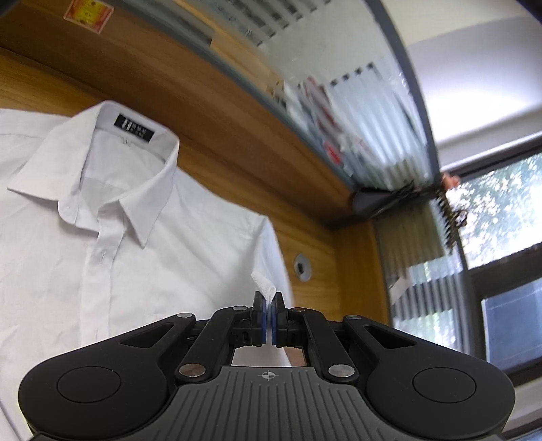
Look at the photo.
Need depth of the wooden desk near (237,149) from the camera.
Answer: 39.8 cm
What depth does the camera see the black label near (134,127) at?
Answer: 26.8 cm
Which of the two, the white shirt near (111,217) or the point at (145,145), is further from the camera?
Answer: The point at (145,145)
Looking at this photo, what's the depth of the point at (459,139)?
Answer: 111.1 cm
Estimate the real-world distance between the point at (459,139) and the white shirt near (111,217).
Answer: 164.8 cm
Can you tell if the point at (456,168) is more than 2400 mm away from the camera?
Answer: No
